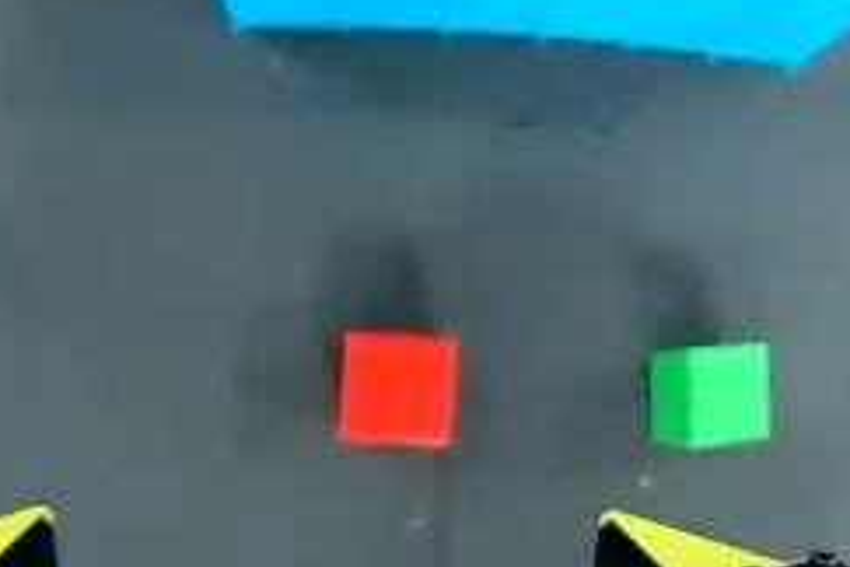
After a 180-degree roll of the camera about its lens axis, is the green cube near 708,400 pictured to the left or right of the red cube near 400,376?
left

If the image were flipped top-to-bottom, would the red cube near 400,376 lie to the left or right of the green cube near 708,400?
left

